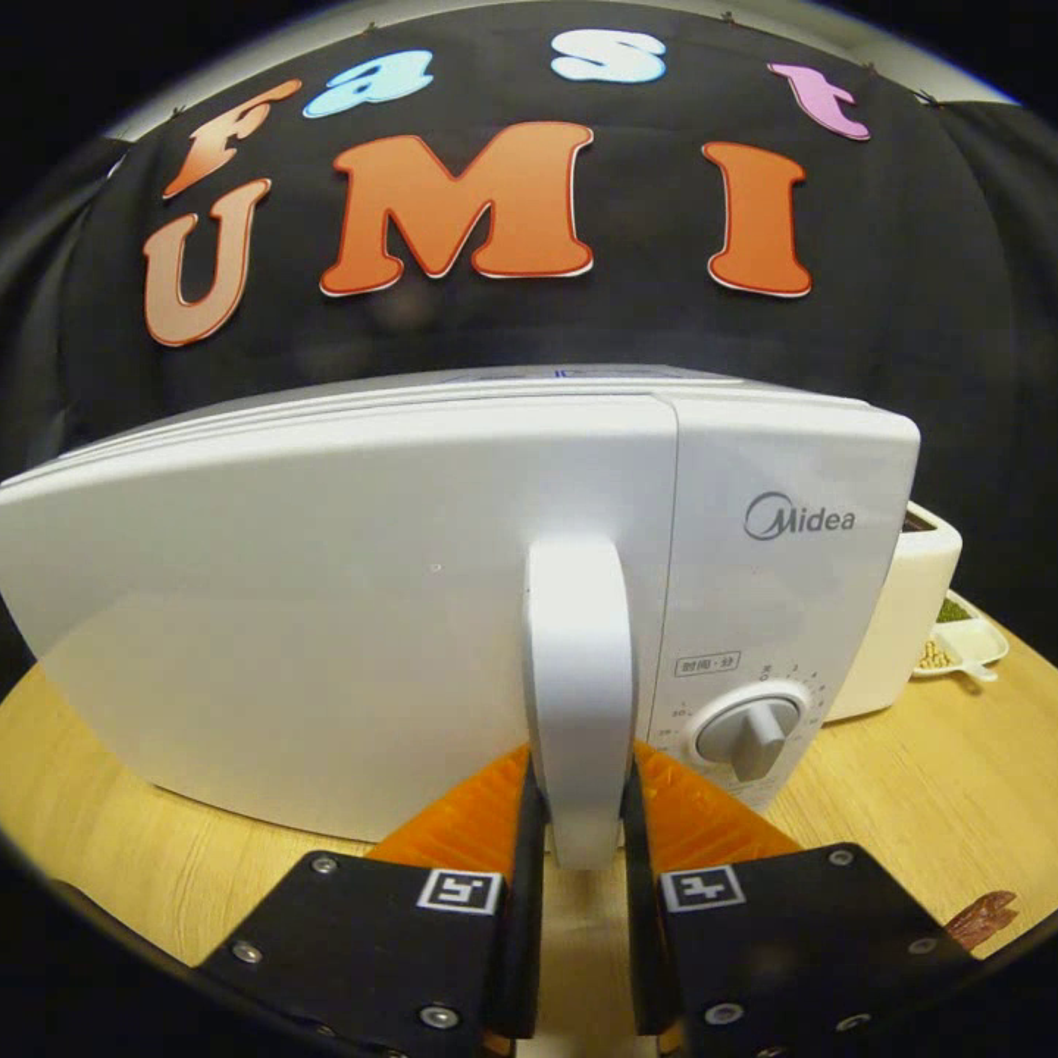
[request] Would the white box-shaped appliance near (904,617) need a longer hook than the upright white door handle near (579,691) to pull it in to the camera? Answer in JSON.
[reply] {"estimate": "yes"}
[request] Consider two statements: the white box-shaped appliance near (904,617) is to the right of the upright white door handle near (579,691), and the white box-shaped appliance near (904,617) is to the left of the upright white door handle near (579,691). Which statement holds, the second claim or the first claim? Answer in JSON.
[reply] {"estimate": "the first claim"}
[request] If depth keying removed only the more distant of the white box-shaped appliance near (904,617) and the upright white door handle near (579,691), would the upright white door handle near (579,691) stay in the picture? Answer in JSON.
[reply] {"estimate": "yes"}
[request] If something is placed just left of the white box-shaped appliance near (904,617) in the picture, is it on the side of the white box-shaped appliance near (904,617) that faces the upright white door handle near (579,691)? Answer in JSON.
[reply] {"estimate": "yes"}
